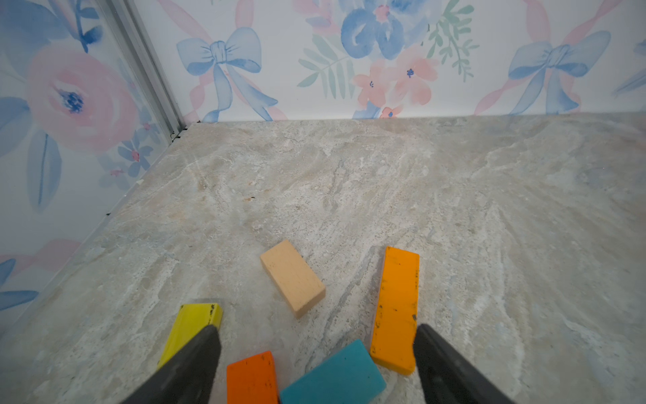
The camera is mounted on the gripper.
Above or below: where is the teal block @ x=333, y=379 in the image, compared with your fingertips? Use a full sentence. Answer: The teal block @ x=333, y=379 appears below the fingertips in the image.
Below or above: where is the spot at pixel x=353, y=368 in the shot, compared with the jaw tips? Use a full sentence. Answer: In the shot, the spot at pixel x=353, y=368 is below the jaw tips.
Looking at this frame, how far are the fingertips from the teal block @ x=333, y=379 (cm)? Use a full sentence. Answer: The teal block @ x=333, y=379 lies roughly 6.7 cm from the fingertips.
